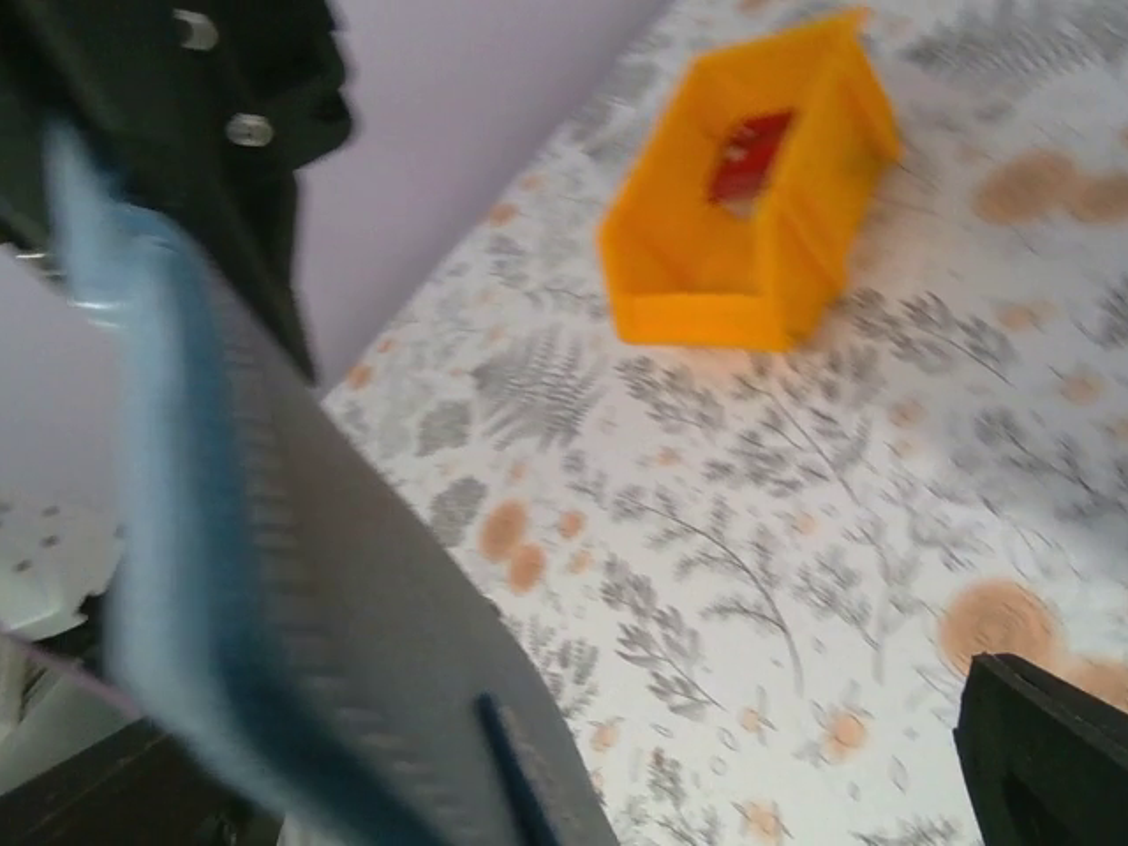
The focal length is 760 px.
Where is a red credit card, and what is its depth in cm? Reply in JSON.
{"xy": [755, 141], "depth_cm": 46.1}
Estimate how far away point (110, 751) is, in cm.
6.8
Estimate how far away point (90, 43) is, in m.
0.103
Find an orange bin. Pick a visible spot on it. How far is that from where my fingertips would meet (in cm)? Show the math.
Where the fingertips would meet: at (635, 699), depth ≈ 9.5 cm
Orange bin: at (723, 277), depth ≈ 46.4 cm
Forward = object depth − fingertip depth = 46.4 − 9.5 = 36.9 cm
Right of the fingertips ≈ 6.1 cm
Down from the fingertips ≈ -12.7 cm
Distance = √(forward² + right² + down²) = √(36.9² + 6.1² + (-12.7)²) = 39.5 cm
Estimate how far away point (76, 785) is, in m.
0.063
